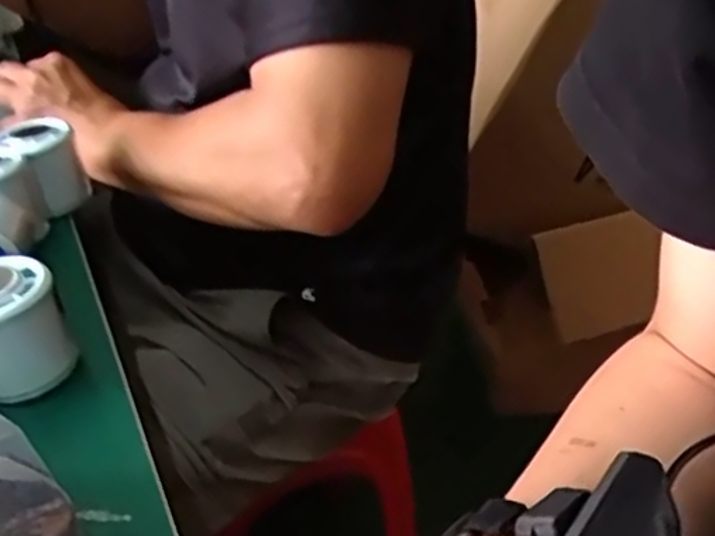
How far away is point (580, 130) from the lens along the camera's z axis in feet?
1.159

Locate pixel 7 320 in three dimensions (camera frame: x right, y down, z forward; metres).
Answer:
(-0.171, 0.026, 0.400)

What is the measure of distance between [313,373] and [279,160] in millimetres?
247

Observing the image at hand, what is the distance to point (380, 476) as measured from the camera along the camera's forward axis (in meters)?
0.939

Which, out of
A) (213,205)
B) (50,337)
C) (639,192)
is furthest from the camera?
(213,205)

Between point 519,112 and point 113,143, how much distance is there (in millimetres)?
706

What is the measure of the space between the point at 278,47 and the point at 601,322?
849mm

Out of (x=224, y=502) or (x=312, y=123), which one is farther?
(x=224, y=502)

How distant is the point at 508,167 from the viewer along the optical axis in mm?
1218

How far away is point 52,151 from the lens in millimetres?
597

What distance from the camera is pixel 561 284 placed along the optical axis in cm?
121.5

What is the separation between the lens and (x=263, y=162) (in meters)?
0.492

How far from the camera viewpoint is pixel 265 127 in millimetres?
506

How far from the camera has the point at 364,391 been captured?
72.7 centimetres

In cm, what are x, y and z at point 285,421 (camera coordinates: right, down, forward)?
(-6.0, 12.8, 67.9)

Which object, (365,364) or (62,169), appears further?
(365,364)

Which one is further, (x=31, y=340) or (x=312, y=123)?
(x=312, y=123)

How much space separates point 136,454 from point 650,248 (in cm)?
99.4

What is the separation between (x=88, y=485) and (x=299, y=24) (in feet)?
0.956

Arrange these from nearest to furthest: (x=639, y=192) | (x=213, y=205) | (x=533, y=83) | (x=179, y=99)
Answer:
(x=639, y=192) → (x=213, y=205) → (x=179, y=99) → (x=533, y=83)

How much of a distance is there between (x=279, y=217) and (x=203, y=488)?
24.2 cm

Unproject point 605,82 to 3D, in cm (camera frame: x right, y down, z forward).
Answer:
(10.4, -7.8, 33.6)

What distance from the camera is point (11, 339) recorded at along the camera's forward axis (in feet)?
1.327
